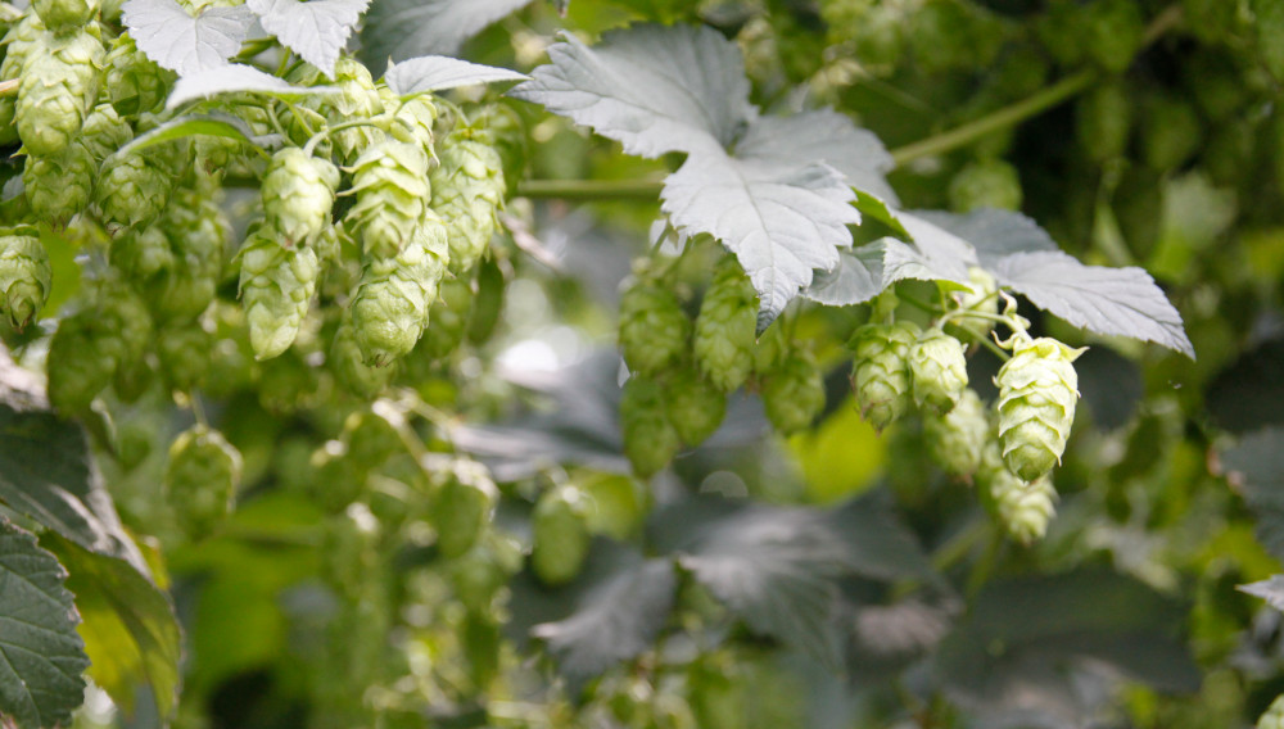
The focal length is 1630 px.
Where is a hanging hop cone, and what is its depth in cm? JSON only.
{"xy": [1036, 404], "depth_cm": 40.7}
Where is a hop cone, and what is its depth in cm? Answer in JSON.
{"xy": [399, 294], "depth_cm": 38.8}
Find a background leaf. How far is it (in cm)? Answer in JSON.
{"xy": [1095, 298], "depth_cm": 44.9}
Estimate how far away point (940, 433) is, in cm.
46.8
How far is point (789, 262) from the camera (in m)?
0.419
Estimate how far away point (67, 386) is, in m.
0.490
